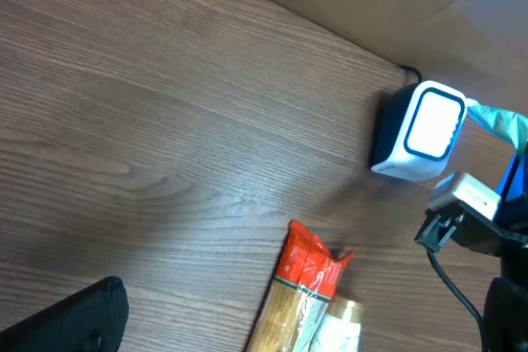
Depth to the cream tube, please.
15.8 in
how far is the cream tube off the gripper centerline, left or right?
right: 1.6 in
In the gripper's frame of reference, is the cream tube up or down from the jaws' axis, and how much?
down: 11.3 in
